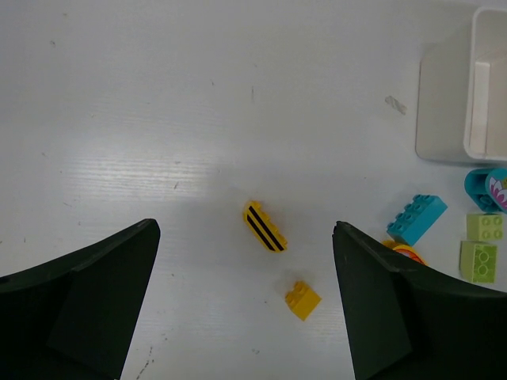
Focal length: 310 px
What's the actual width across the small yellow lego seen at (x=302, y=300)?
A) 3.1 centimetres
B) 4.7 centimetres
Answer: A
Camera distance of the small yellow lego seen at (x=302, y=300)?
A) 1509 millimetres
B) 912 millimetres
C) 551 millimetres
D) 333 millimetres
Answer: D
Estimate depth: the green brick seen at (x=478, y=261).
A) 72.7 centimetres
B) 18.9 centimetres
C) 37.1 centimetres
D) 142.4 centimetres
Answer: C
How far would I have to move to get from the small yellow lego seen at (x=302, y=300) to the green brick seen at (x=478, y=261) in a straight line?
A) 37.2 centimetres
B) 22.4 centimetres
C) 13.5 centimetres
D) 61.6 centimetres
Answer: B
